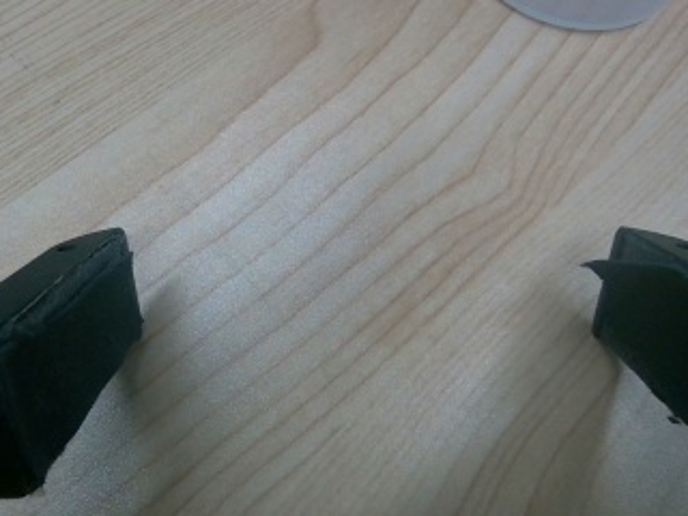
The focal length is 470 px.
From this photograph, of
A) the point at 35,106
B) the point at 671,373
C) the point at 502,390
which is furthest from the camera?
the point at 35,106

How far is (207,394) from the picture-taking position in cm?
9.3

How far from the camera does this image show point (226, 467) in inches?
3.48

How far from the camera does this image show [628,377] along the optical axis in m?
0.097

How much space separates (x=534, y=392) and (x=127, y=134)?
0.364 feet

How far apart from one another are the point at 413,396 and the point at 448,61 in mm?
87

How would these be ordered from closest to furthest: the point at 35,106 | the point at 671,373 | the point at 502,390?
the point at 671,373
the point at 502,390
the point at 35,106

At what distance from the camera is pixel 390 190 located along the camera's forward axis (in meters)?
0.111

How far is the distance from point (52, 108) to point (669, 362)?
0.143m

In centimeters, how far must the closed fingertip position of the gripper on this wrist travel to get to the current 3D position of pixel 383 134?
3.3

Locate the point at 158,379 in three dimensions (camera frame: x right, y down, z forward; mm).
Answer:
(-38, 25, 94)

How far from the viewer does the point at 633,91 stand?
123 mm

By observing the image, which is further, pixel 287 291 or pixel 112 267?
pixel 287 291

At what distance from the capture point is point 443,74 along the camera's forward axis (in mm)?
124

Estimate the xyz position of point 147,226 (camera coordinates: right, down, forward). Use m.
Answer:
(-0.045, -0.007, 0.106)

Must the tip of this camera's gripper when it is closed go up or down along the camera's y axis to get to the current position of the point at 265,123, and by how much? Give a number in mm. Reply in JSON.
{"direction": "up", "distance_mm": 36}

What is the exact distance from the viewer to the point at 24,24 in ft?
0.414

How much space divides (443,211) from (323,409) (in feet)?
0.170

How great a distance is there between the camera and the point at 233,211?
10.8cm

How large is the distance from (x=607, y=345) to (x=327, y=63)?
0.095 m

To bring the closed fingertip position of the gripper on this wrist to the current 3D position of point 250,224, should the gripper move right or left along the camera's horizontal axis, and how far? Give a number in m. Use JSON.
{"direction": "left", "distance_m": 0.029}

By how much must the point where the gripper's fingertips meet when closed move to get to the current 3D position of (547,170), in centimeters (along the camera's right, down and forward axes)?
(4.2, -2.3, 0.2)

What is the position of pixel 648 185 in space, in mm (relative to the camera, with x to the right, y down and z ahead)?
(73, -17, 113)

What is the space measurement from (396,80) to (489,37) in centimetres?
3.0

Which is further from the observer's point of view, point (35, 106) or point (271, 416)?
point (35, 106)

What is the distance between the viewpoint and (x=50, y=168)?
0.111 m
